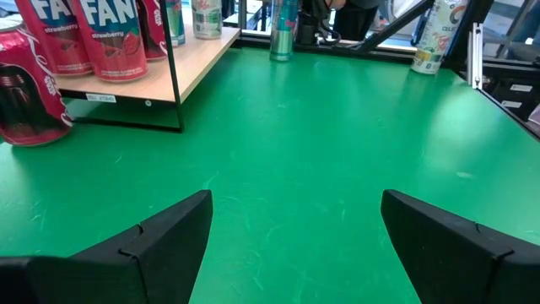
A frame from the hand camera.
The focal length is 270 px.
depth of point (167,89)
Answer in centimeters. Just the number.
Answer:
35.3
depth of point (228,244)
Answer in centimeters. Just the number.
Answer:
23.1
depth of point (516,187)
Answer in centimeters. Just the number.
Answer:
32.6
depth of point (423,227)
Answer in centimeters. Just the number.
Answer:
8.2
